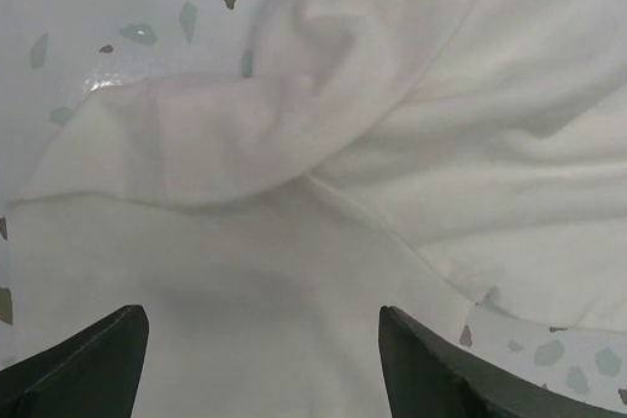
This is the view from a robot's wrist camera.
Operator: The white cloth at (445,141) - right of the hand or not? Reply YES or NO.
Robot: YES
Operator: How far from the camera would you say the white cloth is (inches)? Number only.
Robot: 8.1
